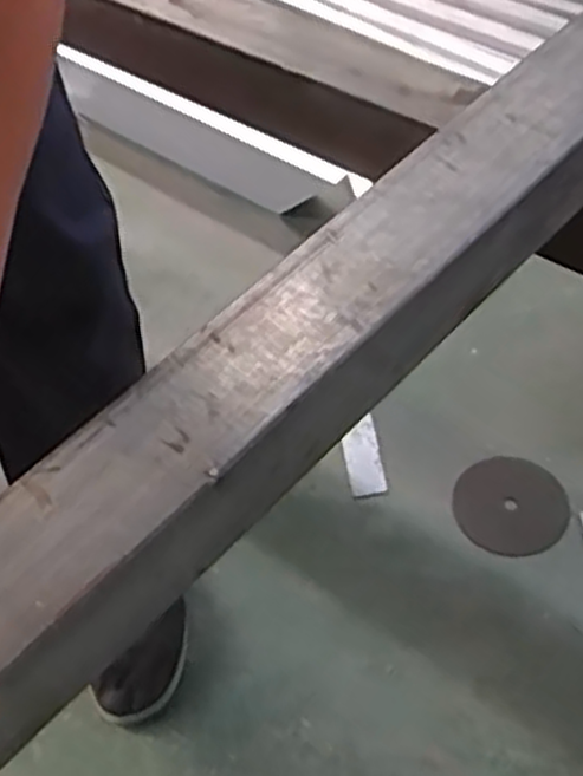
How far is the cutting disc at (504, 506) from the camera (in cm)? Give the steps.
Edge pixels: (451, 506), (570, 506)
Real span ~ 12.6 cm
Span in pixels = 570 - 451 = 119 px
Focal length ~ 880 px
Depth = focal length * real span / span in pixels = 880 * 12.6 / 119 = 93.2 cm
